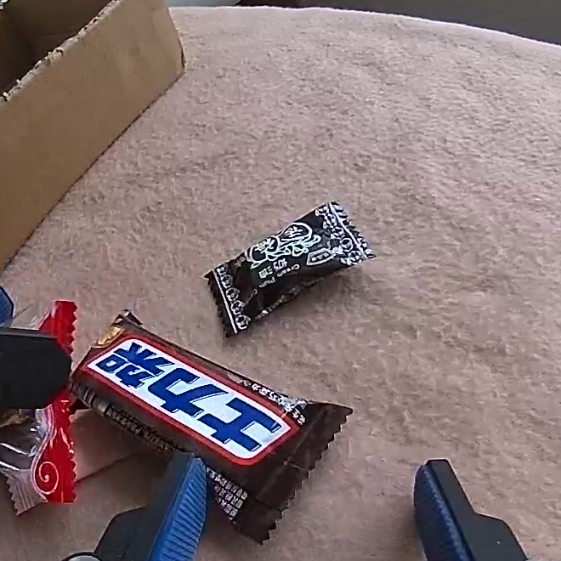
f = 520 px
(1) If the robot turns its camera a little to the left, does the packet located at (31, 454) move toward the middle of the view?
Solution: Yes
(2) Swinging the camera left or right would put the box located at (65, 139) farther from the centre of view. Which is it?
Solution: Right
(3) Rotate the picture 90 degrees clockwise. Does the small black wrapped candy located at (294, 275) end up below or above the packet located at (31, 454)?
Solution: Below
